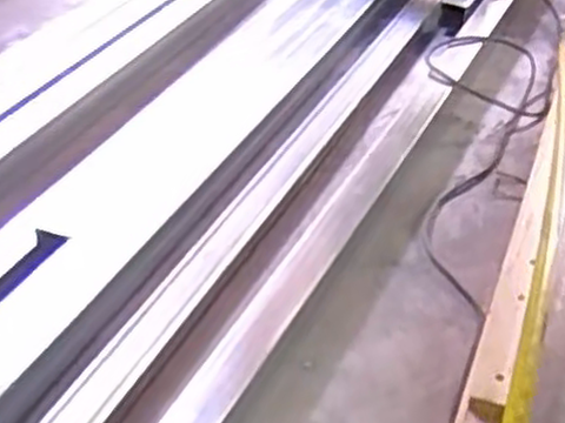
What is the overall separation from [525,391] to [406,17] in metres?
0.98

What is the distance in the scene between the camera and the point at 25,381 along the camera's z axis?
2.696 ft

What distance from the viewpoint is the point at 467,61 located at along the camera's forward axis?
1.34 meters

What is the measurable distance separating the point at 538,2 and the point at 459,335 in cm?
87.3

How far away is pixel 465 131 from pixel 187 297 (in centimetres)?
53.1

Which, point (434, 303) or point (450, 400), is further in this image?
point (434, 303)

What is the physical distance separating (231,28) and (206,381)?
2.590 feet

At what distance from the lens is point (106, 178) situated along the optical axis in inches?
41.76

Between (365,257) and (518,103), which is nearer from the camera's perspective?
(365,257)

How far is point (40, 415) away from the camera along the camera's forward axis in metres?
0.80

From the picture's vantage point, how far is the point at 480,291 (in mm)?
973

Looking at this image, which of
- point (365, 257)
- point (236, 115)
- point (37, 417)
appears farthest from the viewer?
point (236, 115)

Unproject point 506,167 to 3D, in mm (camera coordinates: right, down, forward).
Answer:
(304, -60, 1186)

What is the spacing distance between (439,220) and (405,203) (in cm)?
6.0

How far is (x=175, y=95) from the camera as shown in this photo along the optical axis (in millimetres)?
1245

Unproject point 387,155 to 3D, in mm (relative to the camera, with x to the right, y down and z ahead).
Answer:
(133, -70, 1110)

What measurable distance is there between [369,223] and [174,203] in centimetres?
24.5

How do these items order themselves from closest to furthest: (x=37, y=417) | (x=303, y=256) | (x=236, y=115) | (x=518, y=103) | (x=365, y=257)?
(x=37, y=417)
(x=303, y=256)
(x=365, y=257)
(x=236, y=115)
(x=518, y=103)

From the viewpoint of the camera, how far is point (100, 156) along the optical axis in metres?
1.13

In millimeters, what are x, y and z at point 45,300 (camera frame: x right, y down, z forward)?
(-231, 87, 892)

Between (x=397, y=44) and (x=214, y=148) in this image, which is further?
(x=397, y=44)

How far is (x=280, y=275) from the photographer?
942 mm

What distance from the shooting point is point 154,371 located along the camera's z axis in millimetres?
872
